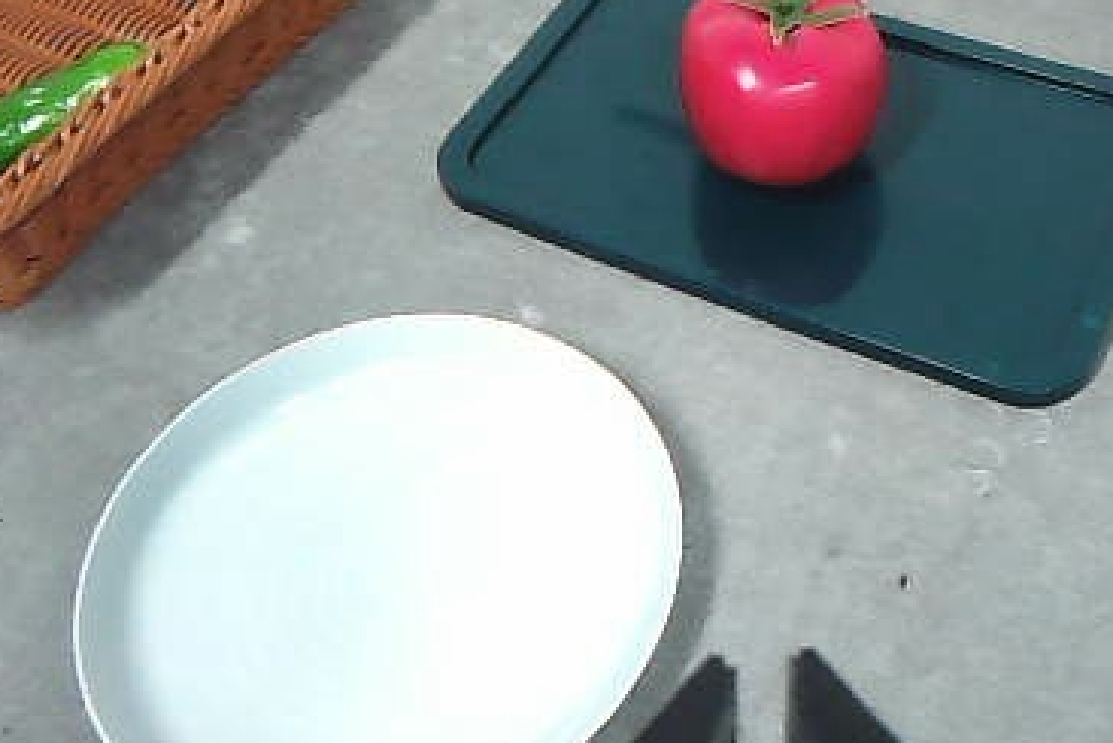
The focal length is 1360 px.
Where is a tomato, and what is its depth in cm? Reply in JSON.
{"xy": [786, 77], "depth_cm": 47.1}
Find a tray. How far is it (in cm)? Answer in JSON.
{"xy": [978, 213], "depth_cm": 51.0}
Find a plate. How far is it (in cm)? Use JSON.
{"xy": [380, 577], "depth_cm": 43.2}
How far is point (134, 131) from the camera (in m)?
0.507
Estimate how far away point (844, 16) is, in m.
0.483
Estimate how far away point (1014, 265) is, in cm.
49.5
